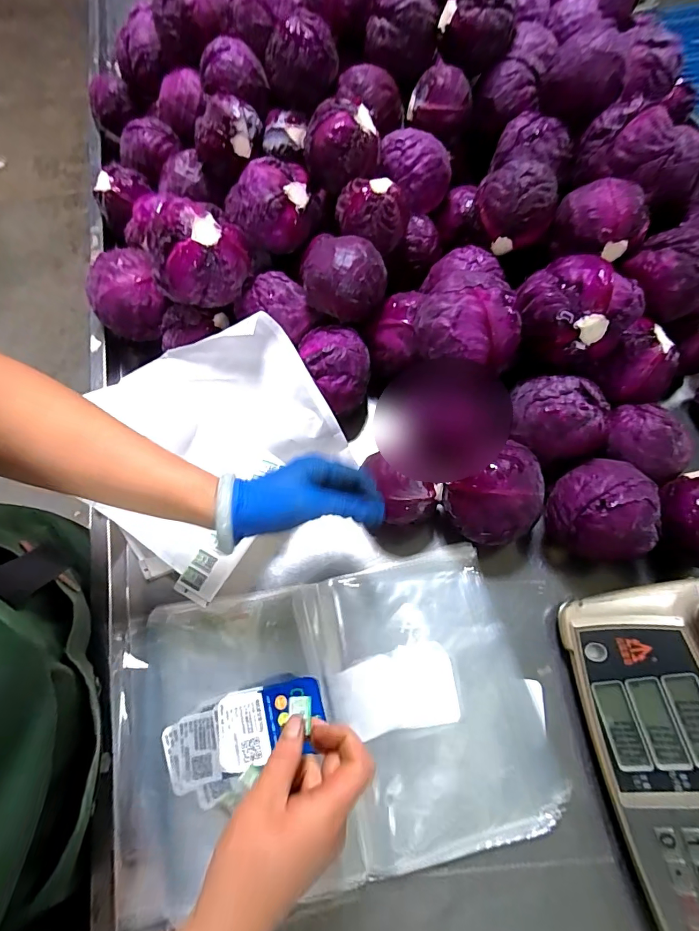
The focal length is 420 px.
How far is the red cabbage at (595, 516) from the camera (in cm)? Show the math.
Edge pixels: (544, 513), (661, 513)
Physical span ≈ 12.6 cm
Apparent span = 661 − 544 = 117 px
Depth = focal length × physical span / apparent span = 420 × 12.6 / 117 = 45.2 cm
